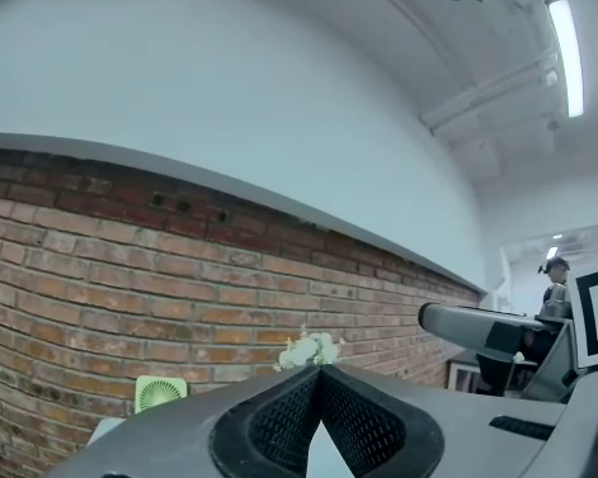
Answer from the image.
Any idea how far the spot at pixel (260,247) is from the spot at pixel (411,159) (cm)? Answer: 105.7 cm
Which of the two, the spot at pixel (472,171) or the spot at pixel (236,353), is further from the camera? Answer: The spot at pixel (472,171)
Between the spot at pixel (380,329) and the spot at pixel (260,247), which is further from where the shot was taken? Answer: The spot at pixel (380,329)
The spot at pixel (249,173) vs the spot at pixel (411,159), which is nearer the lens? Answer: The spot at pixel (249,173)
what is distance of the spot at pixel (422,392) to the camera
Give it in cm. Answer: 5.6 cm
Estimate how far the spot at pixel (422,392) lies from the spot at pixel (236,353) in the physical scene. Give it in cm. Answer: 55.9 cm
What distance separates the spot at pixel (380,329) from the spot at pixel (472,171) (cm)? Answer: 274.3 cm
